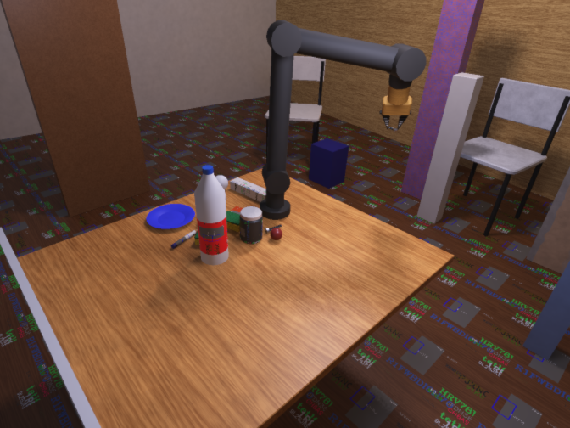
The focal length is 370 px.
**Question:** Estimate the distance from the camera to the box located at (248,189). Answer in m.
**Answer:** 1.50

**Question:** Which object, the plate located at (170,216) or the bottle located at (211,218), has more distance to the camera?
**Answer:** plate

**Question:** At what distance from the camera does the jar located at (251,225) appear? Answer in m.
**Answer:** 1.20

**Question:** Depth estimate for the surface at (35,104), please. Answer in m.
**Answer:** 2.06

